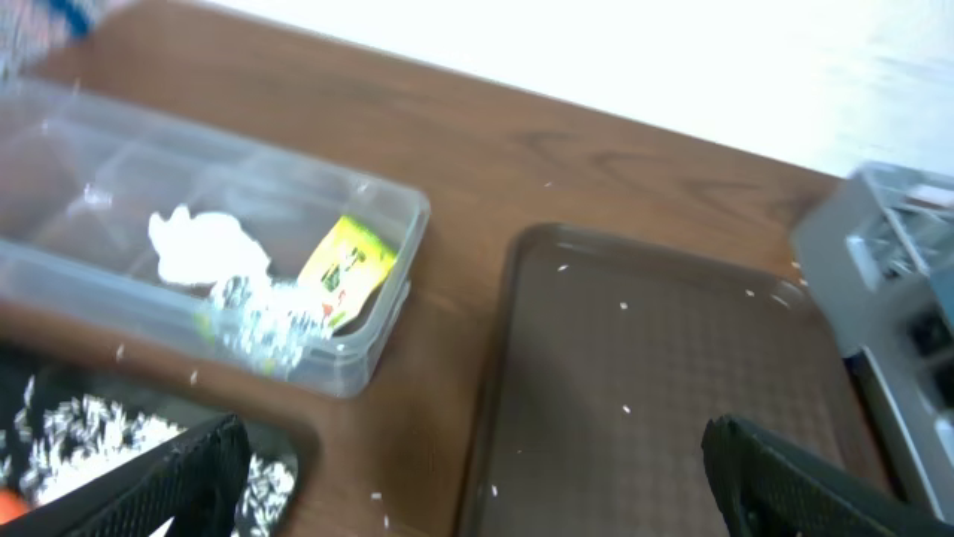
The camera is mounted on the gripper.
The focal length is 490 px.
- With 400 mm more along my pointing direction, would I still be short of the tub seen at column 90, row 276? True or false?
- false
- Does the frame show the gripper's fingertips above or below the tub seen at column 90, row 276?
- The gripper's fingertips appear below the tub seen at column 90, row 276 in the frame.
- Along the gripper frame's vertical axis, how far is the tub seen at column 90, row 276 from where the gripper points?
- For the arm to point straight at the tub seen at column 90, row 276, its up/down shift in the gripper's own frame is 52 mm down.
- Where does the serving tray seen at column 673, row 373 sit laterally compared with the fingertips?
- Best guess: 156 mm right.
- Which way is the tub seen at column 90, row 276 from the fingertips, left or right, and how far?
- Roughly 223 mm left for the tub seen at column 90, row 276.
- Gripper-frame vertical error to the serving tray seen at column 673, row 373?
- The up/down move of the end effector in its own frame that lines it up with the serving tray seen at column 673, row 373 is 176 mm down.
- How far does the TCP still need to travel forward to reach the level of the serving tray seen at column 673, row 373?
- Looks like 244 mm.
